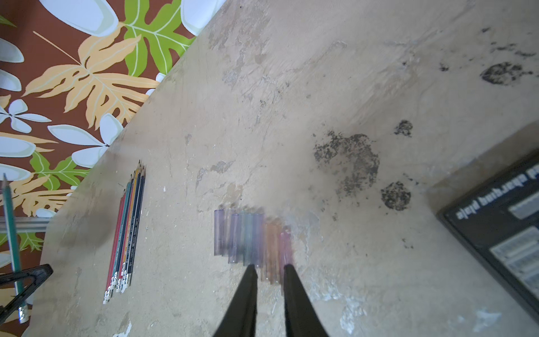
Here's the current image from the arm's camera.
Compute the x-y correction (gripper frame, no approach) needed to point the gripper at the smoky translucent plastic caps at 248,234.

22 mm left, then 56 mm down.

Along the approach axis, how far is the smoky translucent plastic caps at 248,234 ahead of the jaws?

83 mm forward.

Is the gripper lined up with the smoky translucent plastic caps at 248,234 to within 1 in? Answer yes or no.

no

